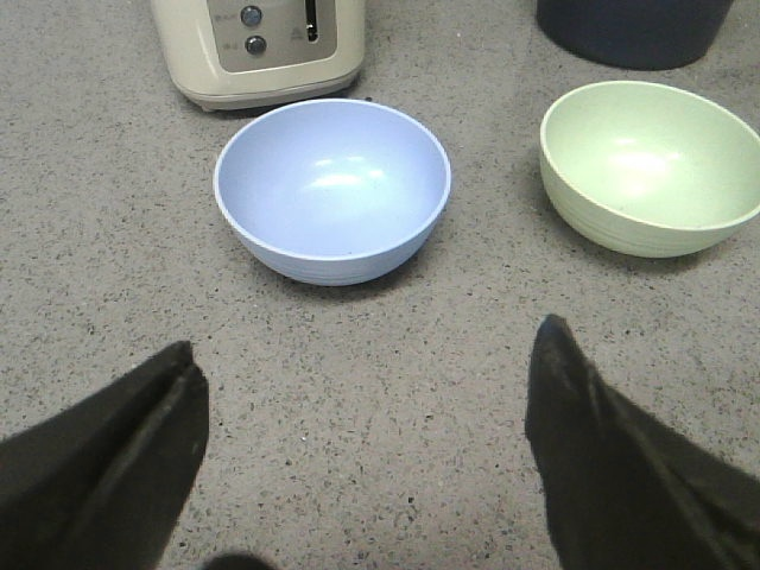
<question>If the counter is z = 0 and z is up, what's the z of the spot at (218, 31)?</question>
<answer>around 7.4 centimeters</answer>
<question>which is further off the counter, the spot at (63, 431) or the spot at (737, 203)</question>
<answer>the spot at (63, 431)</answer>
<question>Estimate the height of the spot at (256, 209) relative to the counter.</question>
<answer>around 2.2 centimeters</answer>
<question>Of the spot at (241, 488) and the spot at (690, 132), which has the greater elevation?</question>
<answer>the spot at (690, 132)</answer>
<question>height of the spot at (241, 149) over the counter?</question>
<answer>around 4.9 centimeters</answer>
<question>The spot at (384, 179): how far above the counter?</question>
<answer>around 1.8 centimeters</answer>
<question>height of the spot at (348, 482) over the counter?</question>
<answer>around 0.0 centimeters</answer>
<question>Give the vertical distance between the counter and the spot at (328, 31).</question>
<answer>around 6.3 centimeters</answer>
